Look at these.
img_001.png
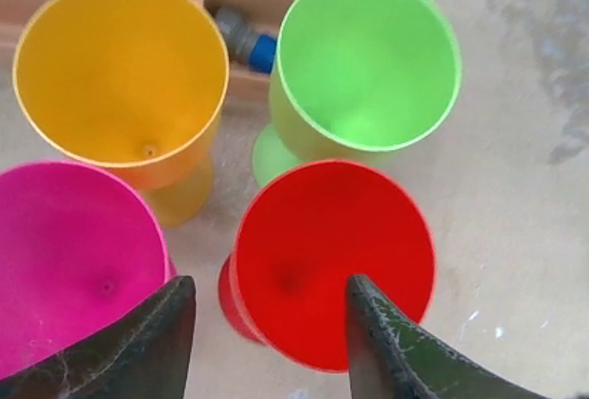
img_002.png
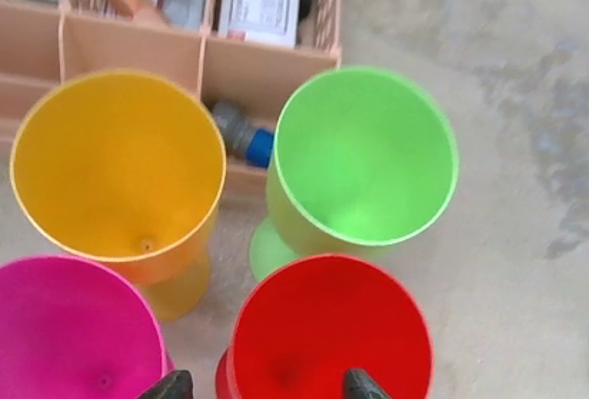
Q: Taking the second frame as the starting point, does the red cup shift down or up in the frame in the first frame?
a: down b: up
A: b
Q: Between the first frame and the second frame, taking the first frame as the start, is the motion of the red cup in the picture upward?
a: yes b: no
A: b
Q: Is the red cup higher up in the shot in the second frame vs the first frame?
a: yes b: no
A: b
